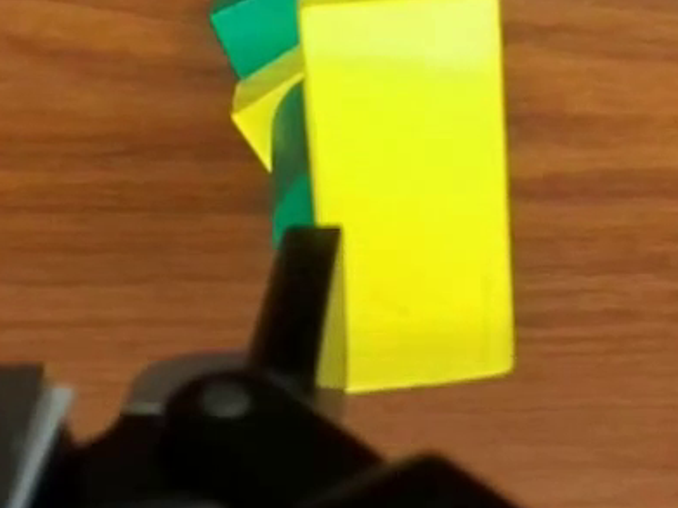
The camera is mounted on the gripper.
Pixel (x=514, y=403) or pixel (x=363, y=375): which one is farther away from the camera? Reply in plain English.
That's pixel (x=514, y=403).
quick q: pixel (x=378, y=221) farther from cam than pixel (x=503, y=415)?
no
At what distance from the camera does pixel (x=257, y=201) appear? Roughly is fine. Reply in plain English.
It's about 321 mm away.
Could you estimate how far pixel (x=536, y=68) is from the camera? Roughly is fine. Reply in plain English.
Roughly 310 mm from the viewpoint.
How far off is pixel (x=363, y=375) from pixel (x=97, y=108)? Roughly is fine. Reply in plain English.
approx 155 mm
What's the distance from my viewpoint to pixel (x=97, y=108)? Roughly is fine. Reply in plain English.
Estimated at 312 mm.
What's the as-the-crow-flies distance from pixel (x=536, y=68) to pixel (x=514, y=403)? Roughly is fine. Reply in plain English.
roughly 91 mm
